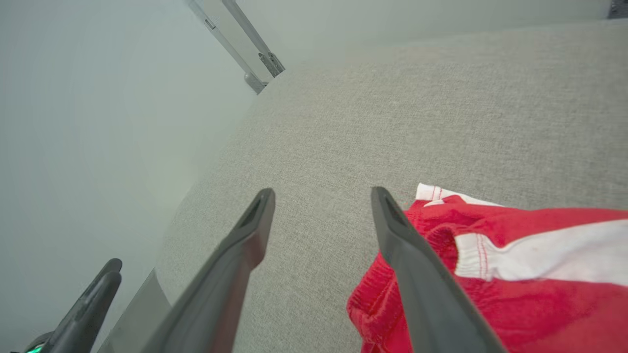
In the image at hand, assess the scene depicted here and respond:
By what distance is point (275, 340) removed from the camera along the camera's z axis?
203 millimetres

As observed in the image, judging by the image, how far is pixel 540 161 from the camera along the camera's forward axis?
178 mm

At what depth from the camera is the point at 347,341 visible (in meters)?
0.176

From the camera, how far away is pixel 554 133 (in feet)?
0.600

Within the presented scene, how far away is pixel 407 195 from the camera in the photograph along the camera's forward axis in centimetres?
21.4

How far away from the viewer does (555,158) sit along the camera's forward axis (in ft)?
0.570

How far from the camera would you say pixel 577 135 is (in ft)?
0.566

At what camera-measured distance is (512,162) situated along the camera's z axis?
19.1cm

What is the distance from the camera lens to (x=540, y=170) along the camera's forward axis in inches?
6.91

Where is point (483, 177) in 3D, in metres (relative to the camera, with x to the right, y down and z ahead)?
(0.142, 0.001, 0.197)
